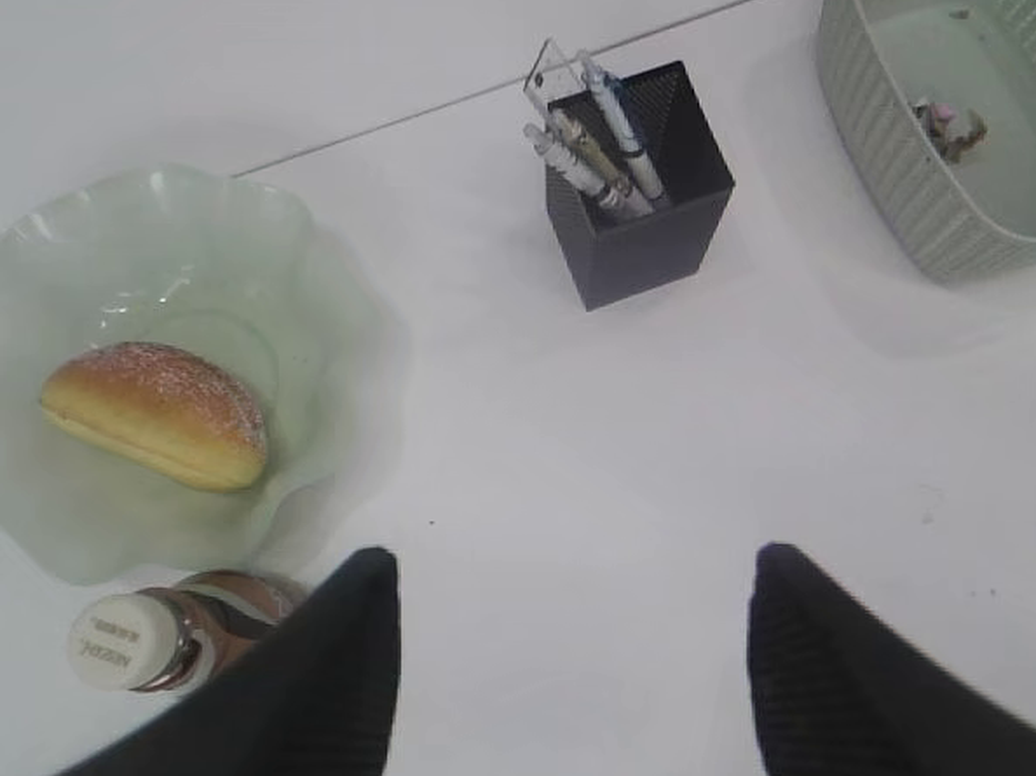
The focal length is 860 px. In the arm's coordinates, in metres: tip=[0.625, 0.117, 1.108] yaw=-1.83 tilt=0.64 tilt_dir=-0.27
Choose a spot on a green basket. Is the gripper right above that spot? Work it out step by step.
Green basket: pixel (925, 236)
Where the gripper would land: (556, 614)
Offset right in the image ≈ 0.197 m
Offset up in the image ≈ 0.201 m
Image right, in the arm's axes = (cos(yaw), sin(yaw)) = (cos(-1.83), sin(-1.83)) = (-0.256, -0.967)
Image up, in the arm's axes = (-sin(yaw), cos(yaw)) = (0.967, -0.256)
Move = offset right · image right + offset up · image up = 0.197 · (-0.256, -0.967) + 0.201 · (0.967, -0.256) = (0.144, -0.242) m
New position = tip + move = (0.625, 0.117) + (0.144, -0.242) = (0.769, -0.125) m
Length of the move = √(0.144² + (-0.242)²) = 0.282 m
Lined up (within 0.02 m)? 0.282 ≥ 0.02, so no
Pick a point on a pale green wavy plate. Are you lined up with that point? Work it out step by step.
Pale green wavy plate: pixel (333, 288)
Where the gripper would land: (556, 614)
Offset right in the image ≈ -0.122 m
Offset up in the image ≈ 0.167 m
Image right, in the arm's axes = (cos(yaw), sin(yaw)) = (cos(-1.83), sin(-1.83)) = (-0.256, -0.967)
Image up, in the arm's axes = (-sin(yaw), cos(yaw)) = (0.967, -0.256)
Move = offset right · image right + offset up · image up = -0.122 · (-0.256, -0.967) + 0.167 · (0.967, -0.256) = (0.193, 0.075) m
New position = tip + move = (0.625, 0.117) + (0.193, 0.075) = (0.818, 0.192) m
Length of the move = √(0.193² + 0.075²) = 0.207 m
Lined up (within 0.02 m)? 0.207 ≥ 0.02, so no
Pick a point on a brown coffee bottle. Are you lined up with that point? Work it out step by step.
Brown coffee bottle: pixel (149, 635)
Where the gripper would land: (556, 614)
Offset right in the image ≈ -0.140 m
Offset up in the image ≈ -0.008 m
Image right, in the arm's axes = (cos(yaw), sin(yaw)) = (cos(-1.83), sin(-1.83)) = (-0.256, -0.967)
Image up, in the arm's axes = (-sin(yaw), cos(yaw)) = (0.967, -0.256)
Move = offset right · image right + offset up · image up = -0.140 · (-0.256, -0.967) + (-0.008) · (0.967, -0.256) = (0.028, 0.137) m
New position = tip + move = (0.625, 0.117) + (0.028, 0.137) = (0.653, 0.254) m
Length of the move = √(0.028² + 0.137²) = 0.140 m
Lined up (within 0.02 m)? 0.140 ≥ 0.02, so no
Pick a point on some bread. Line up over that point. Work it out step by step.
Bread: pixel (159, 415)
Where the gripper would land: (556, 614)
Offset right in the image ≈ -0.194 m
Offset up in the image ≈ 0.091 m
Image right, in the arm's axes = (cos(yaw), sin(yaw)) = (cos(-1.83), sin(-1.83)) = (-0.256, -0.967)
Image up, in the arm's axes = (-sin(yaw), cos(yaw)) = (0.967, -0.256)
Move = offset right · image right + offset up · image up = -0.194 · (-0.256, -0.967) + 0.091 · (0.967, -0.256) = (0.138, 0.164) m
New position = tip + move = (0.625, 0.117) + (0.138, 0.164) = (0.763, 0.281) m
Length of the move = √(0.138² + 0.164²) = 0.214 m
Already lined up (within 0.02 m)? 0.214 ≥ 0.02, so no
